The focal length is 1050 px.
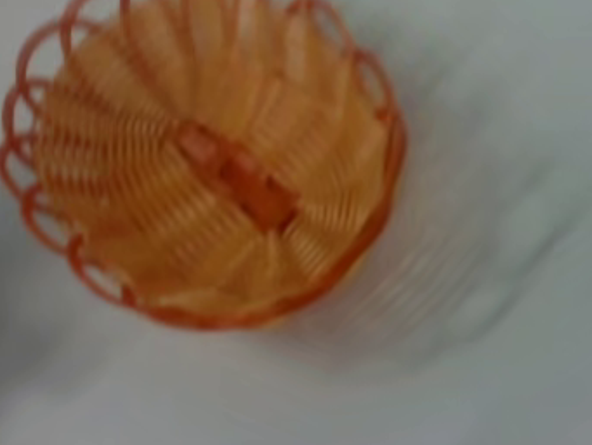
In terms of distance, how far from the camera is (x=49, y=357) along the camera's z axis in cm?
39.1

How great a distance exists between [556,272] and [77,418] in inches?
6.78

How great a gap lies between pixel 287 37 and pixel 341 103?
3.6 centimetres

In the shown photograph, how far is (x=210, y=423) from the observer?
0.347 meters

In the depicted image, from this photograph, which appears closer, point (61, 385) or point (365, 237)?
point (365, 237)

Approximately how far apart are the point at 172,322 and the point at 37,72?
19.5 cm

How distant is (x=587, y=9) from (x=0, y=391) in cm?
25.1

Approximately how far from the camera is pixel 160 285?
349 millimetres

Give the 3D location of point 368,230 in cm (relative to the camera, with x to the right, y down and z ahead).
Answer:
(2.2, 0.2, 30.9)

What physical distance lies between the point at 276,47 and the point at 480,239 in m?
0.106

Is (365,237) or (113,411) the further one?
(113,411)

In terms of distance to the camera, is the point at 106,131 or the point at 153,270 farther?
the point at 106,131

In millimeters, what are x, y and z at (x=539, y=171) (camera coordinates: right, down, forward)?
(79, -17, 340)

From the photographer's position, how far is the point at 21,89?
40.5 cm

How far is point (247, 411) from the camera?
343 mm

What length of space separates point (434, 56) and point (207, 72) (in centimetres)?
8.9

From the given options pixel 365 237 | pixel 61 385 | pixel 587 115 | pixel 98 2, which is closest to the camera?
pixel 365 237

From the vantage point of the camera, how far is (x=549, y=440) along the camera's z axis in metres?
0.296

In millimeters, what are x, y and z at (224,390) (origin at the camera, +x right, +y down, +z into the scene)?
(-24, 56, 351)

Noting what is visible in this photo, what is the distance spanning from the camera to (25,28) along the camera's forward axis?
499mm

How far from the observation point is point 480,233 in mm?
338

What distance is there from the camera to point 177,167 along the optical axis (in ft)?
1.308

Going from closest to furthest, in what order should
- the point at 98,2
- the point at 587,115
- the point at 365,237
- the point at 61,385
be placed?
the point at 365,237, the point at 587,115, the point at 61,385, the point at 98,2
